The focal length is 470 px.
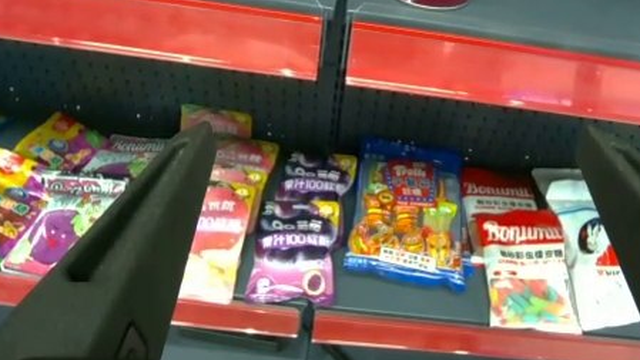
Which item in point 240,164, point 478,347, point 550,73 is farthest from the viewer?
point 240,164

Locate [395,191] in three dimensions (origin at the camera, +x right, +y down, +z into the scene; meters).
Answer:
(0.113, 0.017, 0.682)

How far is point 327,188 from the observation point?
70.4 cm

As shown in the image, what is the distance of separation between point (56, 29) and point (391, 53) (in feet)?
0.703

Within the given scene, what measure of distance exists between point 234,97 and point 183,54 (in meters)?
0.446

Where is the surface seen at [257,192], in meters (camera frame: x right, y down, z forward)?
(-0.087, 0.018, 0.679)

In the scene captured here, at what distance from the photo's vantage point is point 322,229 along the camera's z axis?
66.3cm

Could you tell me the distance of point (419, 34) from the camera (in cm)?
28.0

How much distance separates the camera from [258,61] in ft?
0.986

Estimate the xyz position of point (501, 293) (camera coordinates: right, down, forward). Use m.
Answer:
(0.243, 0.153, 0.609)

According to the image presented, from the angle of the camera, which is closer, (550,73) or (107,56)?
(550,73)

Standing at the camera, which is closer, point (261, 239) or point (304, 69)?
point (304, 69)

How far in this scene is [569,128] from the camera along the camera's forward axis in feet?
2.323

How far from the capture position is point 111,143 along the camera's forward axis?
775 mm

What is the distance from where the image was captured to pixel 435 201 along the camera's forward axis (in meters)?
0.678

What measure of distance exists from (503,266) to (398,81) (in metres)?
0.424

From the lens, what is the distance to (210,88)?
743 mm

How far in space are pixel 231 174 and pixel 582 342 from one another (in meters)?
0.534

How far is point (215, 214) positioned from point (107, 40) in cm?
36.6

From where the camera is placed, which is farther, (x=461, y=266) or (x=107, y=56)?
(x=107, y=56)

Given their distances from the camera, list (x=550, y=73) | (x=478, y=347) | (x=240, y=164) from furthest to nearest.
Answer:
(x=240, y=164), (x=478, y=347), (x=550, y=73)

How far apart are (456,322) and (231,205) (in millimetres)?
337

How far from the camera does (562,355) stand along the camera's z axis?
1.972 feet
